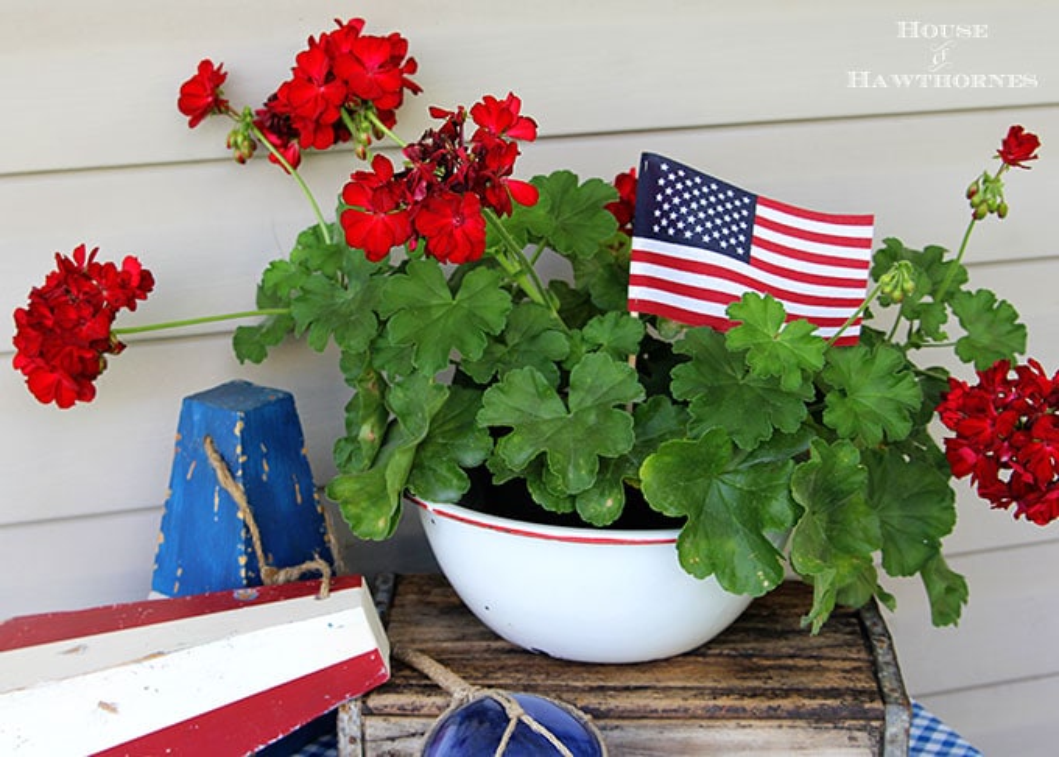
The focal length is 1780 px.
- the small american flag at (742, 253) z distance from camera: 43 inches
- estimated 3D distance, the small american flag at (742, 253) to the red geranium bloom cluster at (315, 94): 11 inches
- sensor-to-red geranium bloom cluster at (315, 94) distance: 43 inches
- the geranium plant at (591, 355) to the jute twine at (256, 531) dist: 10 inches
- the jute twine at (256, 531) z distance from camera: 44 inches
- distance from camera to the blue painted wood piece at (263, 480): 44 inches
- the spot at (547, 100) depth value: 47 inches
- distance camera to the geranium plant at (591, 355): 40 inches
